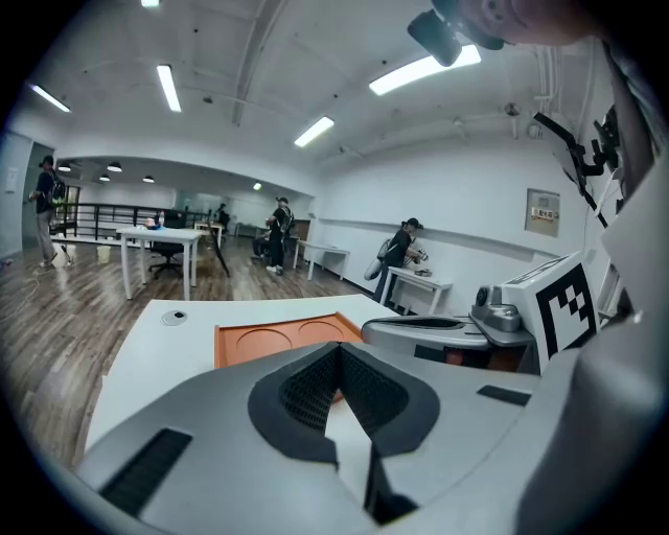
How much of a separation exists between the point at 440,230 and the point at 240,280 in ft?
10.770

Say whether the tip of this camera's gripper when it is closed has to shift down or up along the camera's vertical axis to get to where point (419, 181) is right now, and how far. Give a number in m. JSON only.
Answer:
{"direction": "up", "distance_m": 1.530}

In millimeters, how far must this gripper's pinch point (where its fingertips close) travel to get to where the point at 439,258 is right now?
2626

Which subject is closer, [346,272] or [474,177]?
[474,177]

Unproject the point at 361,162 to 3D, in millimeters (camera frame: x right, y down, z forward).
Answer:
(588, -2520, 3422)

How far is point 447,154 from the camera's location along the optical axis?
76.57 inches

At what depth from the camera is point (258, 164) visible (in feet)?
11.163

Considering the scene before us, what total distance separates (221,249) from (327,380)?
5198mm

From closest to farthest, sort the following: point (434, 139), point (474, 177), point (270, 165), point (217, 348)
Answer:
point (217, 348) < point (474, 177) < point (434, 139) < point (270, 165)

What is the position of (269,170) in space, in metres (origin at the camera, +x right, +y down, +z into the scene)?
(-1.779, -2.508, 3.609)

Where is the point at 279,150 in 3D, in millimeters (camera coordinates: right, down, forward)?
(-1539, -3100, 3569)

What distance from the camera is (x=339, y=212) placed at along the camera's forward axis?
3.994 m

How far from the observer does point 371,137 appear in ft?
8.964

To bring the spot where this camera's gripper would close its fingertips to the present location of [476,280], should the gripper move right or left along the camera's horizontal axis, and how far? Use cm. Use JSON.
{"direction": "right", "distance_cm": 193.2}

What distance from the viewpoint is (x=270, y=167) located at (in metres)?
3.596

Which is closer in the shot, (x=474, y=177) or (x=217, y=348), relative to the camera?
(x=217, y=348)

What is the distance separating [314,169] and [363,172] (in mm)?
1745

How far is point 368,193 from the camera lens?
3270 millimetres

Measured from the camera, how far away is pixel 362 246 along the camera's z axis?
3.458 metres

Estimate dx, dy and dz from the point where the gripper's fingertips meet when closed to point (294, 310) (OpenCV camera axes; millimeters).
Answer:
(-140, 86, 360)

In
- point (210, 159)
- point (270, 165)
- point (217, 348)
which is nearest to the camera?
point (217, 348)

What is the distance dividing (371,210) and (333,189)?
5.242 feet

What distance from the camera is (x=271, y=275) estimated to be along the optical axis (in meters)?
3.008

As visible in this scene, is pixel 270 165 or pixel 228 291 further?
pixel 270 165

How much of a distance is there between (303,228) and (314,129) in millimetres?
3379

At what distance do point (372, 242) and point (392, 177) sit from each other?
1.398 metres

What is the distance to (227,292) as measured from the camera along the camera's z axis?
187.7 cm
